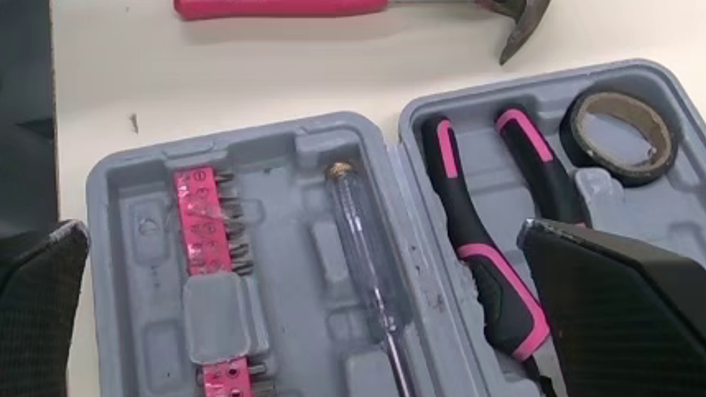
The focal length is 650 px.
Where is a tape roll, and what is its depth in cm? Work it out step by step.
Pixel: (591, 104)
Edges: (567, 114), (674, 160)
Size in pixels = sqrt((674 - 567)**2 + (160 - 114)**2) = 116 px
Real size ~ 4.5 cm
Distance = focal length * real size / size in pixels = 650 * 4.5 / 116 = 25.2 cm
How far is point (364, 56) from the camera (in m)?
0.30
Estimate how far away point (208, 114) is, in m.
0.29
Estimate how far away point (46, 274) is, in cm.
8.4
